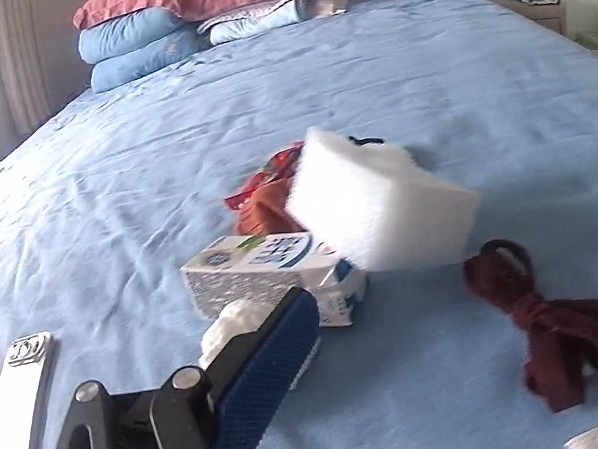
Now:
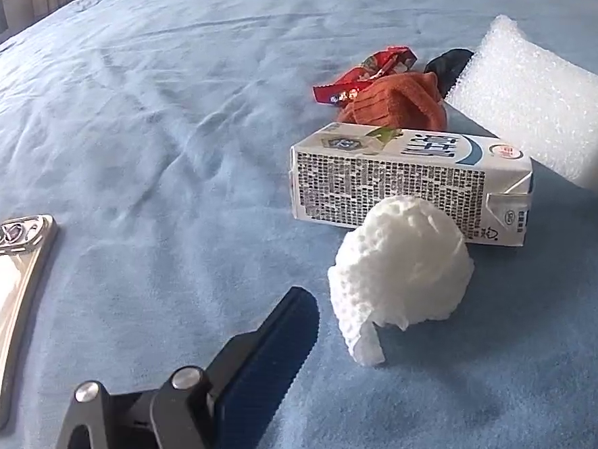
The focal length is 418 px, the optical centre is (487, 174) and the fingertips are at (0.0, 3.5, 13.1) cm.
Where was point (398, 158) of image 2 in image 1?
[243, 269]
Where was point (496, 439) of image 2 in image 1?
out of view
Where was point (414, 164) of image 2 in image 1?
[253, 272]
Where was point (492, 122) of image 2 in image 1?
[311, 225]
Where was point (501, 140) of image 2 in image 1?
[324, 237]
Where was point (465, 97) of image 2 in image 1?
[295, 205]
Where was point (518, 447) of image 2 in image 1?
out of view
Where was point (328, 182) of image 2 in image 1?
[208, 291]
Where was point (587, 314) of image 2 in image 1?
[404, 381]
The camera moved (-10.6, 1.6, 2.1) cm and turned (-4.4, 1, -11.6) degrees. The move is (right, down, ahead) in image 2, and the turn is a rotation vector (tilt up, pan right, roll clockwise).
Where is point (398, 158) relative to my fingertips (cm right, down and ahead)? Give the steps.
Match in image 1: (243, 269)
Lens distortion: too large to triangulate
Depth by eye ~ 17.6 cm
Right of the camera = (x - centre x) * depth / focal length = (398 - 487) * 17.6 / 418 = -3.7 cm
Down from the camera = (y - centre y) * depth / focal length = (158 - 174) * 17.6 / 418 = -0.7 cm
Offset = (right, down, depth) - fingertips = (-3.7, -0.7, 17.6) - (0.0, 3.5, 13.1) = (-3.7, -4.2, 4.5) cm
Between the fingers? no
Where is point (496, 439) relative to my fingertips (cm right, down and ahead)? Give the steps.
Match in image 1: out of view, so can't triangulate
Depth by eye ~ 12.3 cm
Right of the camera ~ 0.3 cm
Down from the camera ~ 9.1 cm
Offset = (right, down, depth) - fingertips = (0.3, 9.1, 12.3) - (0.0, 3.5, 13.1) = (0.3, 5.6, -0.8) cm
Between the fingers? no
